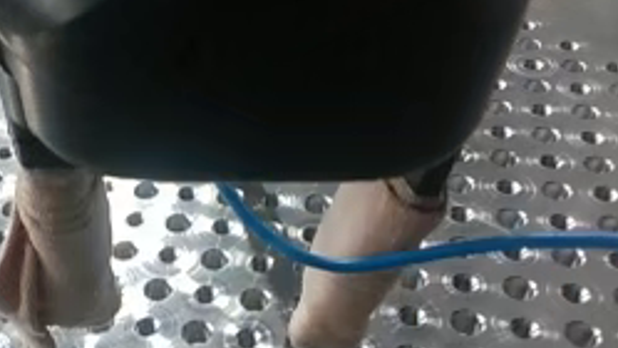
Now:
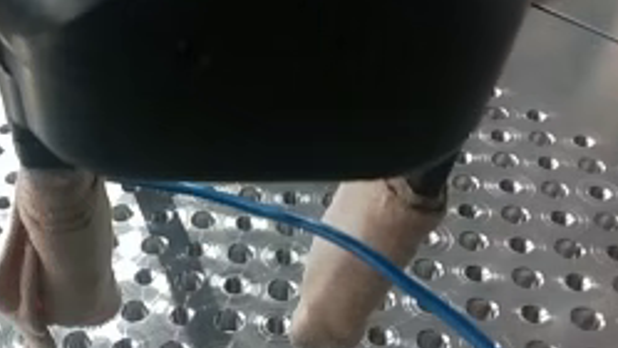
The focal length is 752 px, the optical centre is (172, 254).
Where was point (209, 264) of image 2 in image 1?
[235, 242]
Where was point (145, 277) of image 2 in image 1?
[169, 254]
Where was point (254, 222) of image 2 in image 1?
[281, 199]
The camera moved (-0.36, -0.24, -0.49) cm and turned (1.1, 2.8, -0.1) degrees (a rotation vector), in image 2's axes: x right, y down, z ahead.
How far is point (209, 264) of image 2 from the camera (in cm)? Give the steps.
In image 1: (235, 242)
Lens distortion: small
Without the rotation = (235, 242) rotated by (-1.1, -2.8, 0.1) degrees = (198, 257)
Shift in x = 198 - 209 = -11 px
Pixels from centre = 198 - 172 = 26 px
Depth = (focal length × move right - pixels from centre × move ahead) / shift = (752 × (-0.36) - 26 × (-0.49)) / (-11) = (-270.72 - (-12.74)) / (-11) = -257.98 / (-11) = 23.5 cm
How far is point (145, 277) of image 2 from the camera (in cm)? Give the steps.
In image 1: (169, 254)
Lens distortion: small
Without the rotation = (169, 254) rotated by (-1.1, -2.8, 0.1) degrees = (132, 268)
Shift in x = 132 - 145 = -13 px
Pixels from centre = 132 - 172 = -40 px
Depth = (focal length × move right - pixels from centre × move ahead) / shift = (752 × (-0.36) - (-40) × (-0.49)) / (-13) = (-270.72 - 19.6) / (-13) = -290.32 / (-13) = 22.3 cm
